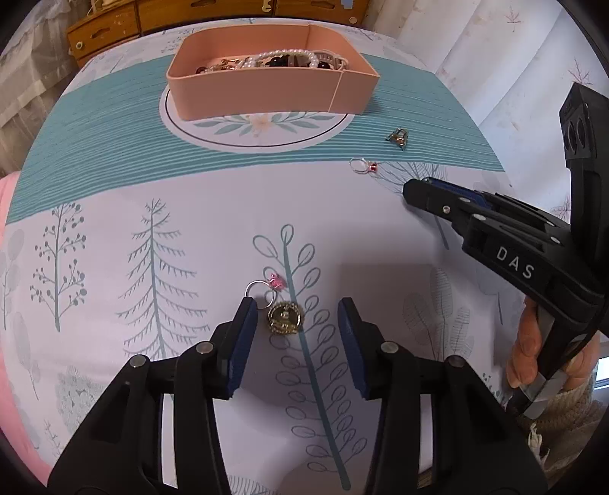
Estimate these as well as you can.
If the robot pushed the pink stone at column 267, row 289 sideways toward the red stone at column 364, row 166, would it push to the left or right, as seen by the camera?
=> right
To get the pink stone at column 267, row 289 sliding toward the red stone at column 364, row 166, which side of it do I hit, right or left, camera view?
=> left
